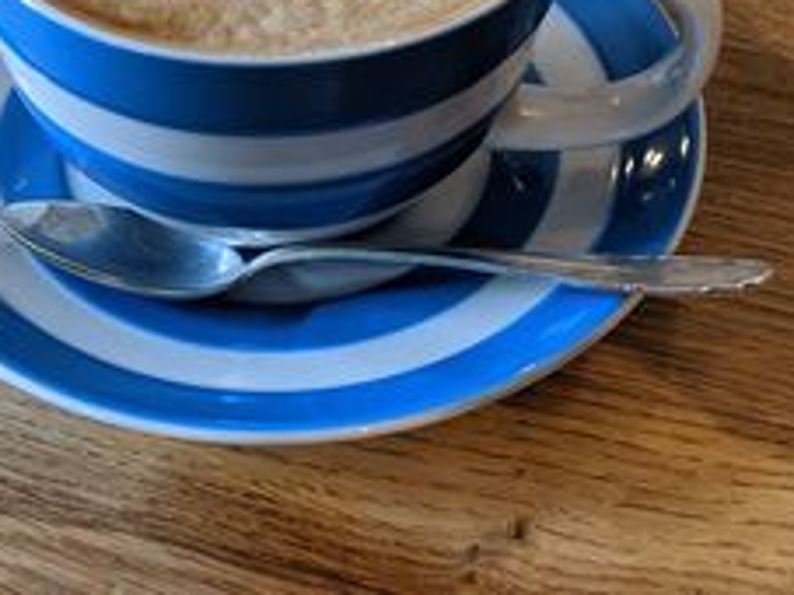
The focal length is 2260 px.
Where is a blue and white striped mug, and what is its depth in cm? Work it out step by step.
Location: (351, 92)
Edge pixels: (15, 78), (715, 43)
Size in pixels = √((715 − 15)² + (78 − 43)²) = 701 px
True size ≈ 12.1 cm
Depth = focal length × true size ÷ size in pixels = 2260 × 12.1 ÷ 701 = 39.0 cm
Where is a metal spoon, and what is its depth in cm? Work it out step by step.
Location: (218, 264)
Edge pixels: (8, 229), (764, 278)
Size in pixels = √((764 − 8)² + (278 − 229)²) = 758 px
True size ≈ 13.7 cm
Depth = focal length × true size ÷ size in pixels = 2260 × 13.7 ÷ 758 = 40.8 cm
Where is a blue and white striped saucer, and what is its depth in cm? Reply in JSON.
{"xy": [253, 341], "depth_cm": 39.5}
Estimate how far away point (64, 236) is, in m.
0.413
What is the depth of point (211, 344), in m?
0.394
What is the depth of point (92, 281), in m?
0.405
